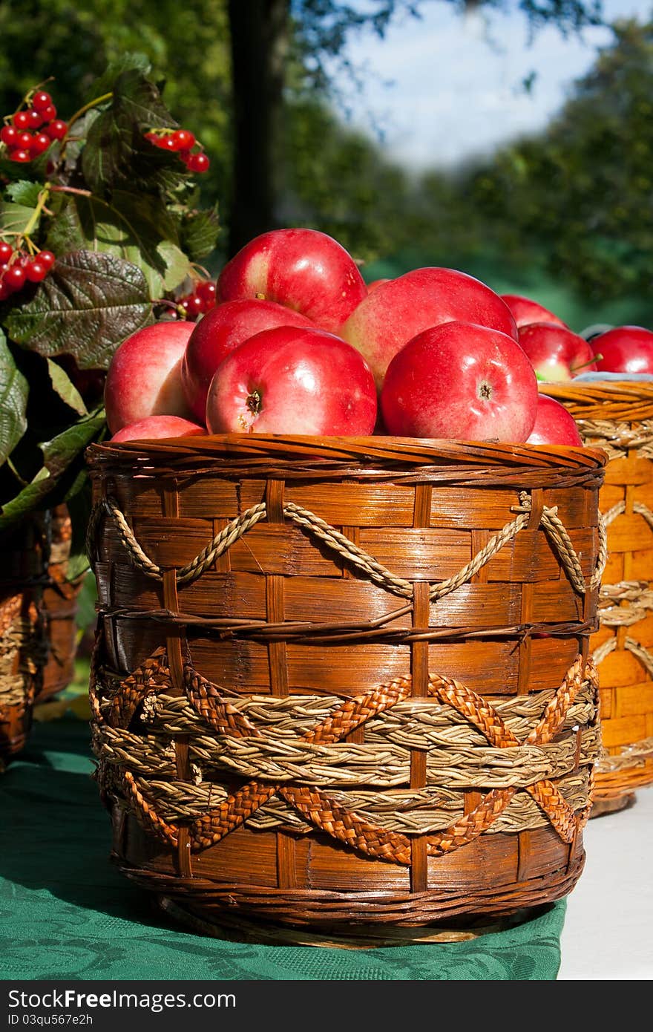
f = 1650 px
how far away is the wicker basket seen at [348, 674] from the camera in this shot
No need to be exact. 73 cm
depth of the woven basket rim seen at [349, 449]
No need to be exact. 71 cm
How far off is the red apple seen at [420, 312] from whoever took this picture? No need to be exact. 83 cm
